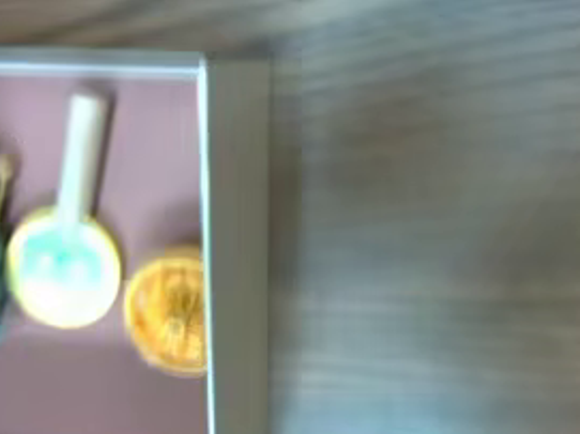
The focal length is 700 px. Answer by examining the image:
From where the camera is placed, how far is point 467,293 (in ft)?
0.93

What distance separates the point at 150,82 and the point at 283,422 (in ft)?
0.52

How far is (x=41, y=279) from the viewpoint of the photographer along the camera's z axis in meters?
0.30

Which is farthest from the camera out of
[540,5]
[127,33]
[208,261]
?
[127,33]

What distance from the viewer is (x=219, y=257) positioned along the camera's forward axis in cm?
20.7

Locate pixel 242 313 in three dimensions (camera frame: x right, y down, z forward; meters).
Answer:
(-0.016, 0.034, 0.243)

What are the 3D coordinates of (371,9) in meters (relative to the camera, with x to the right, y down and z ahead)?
(0.030, -0.076, 0.262)

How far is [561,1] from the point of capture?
0.25 m

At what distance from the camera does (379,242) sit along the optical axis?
28.4 centimetres

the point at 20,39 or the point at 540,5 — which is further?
the point at 20,39

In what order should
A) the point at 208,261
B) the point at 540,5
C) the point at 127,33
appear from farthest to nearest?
the point at 127,33
the point at 540,5
the point at 208,261

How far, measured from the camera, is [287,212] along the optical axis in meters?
0.29

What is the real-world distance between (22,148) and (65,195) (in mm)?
32

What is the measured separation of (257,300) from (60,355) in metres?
0.11

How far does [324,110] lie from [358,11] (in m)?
0.04

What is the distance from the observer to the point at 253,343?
0.886 feet

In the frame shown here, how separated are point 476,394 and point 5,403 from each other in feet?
0.73

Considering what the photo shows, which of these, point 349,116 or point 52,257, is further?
point 52,257

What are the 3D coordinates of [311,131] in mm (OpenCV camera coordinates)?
(9, -33, 277)

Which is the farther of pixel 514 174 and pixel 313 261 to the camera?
pixel 313 261

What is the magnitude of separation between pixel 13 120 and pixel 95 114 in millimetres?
41

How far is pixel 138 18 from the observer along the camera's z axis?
27.8cm

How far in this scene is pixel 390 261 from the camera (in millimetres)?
284
